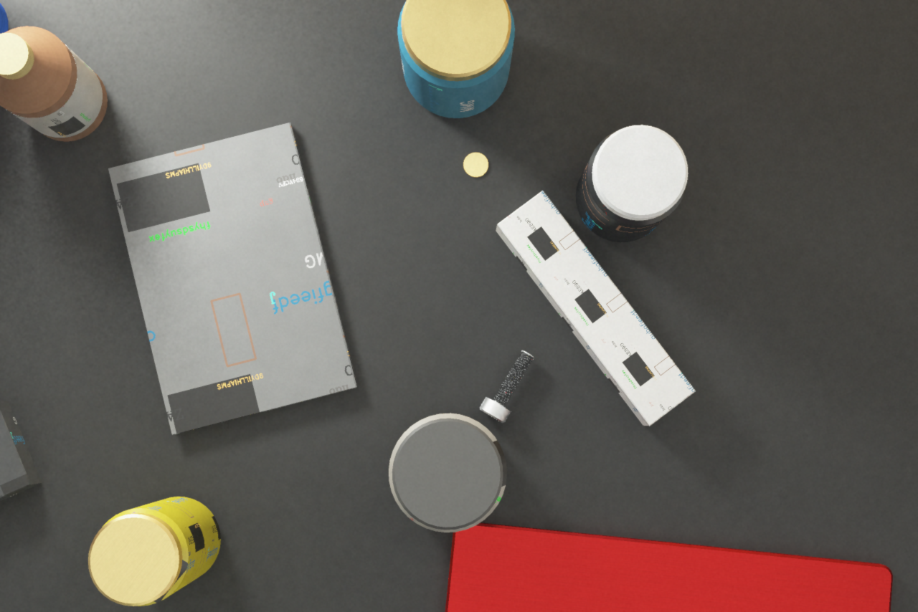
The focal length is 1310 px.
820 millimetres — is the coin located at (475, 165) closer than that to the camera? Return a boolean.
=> false
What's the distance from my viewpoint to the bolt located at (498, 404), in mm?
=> 1019 millimetres
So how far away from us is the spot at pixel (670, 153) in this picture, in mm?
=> 937 millimetres
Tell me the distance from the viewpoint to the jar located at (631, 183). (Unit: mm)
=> 935 millimetres
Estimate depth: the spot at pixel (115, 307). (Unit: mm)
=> 1047 millimetres
